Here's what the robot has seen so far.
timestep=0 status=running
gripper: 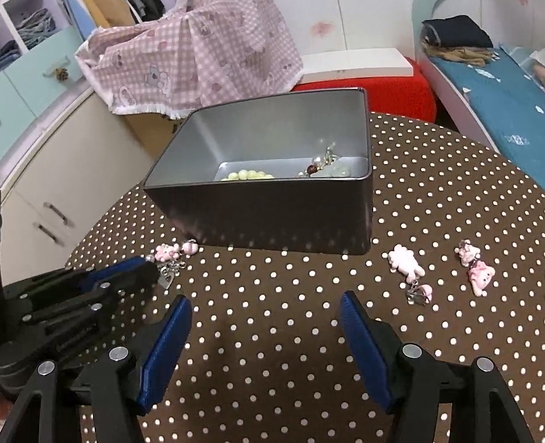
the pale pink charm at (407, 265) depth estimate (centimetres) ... 14.8
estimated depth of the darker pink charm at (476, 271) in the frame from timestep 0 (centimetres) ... 13.1
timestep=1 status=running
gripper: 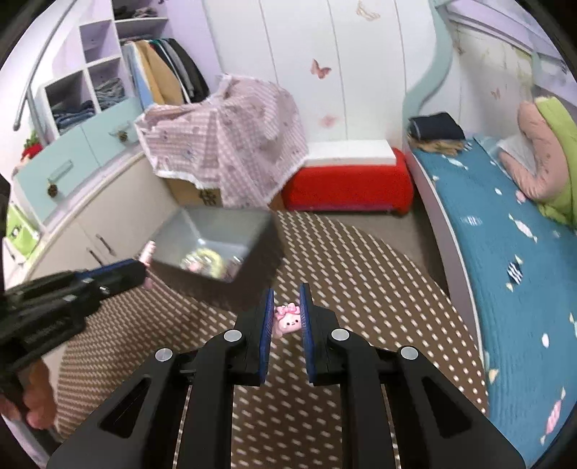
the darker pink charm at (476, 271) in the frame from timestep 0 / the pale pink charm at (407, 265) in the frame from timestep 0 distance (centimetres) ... 4.9
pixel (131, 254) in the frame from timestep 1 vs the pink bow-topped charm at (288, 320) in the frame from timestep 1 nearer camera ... pink bow-topped charm at (288, 320) in the frame from timestep 1
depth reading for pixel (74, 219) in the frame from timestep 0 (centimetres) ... 68.7
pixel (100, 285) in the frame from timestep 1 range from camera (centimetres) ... 10.2
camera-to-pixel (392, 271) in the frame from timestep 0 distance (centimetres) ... 15.6
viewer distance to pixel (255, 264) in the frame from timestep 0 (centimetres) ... 18.7
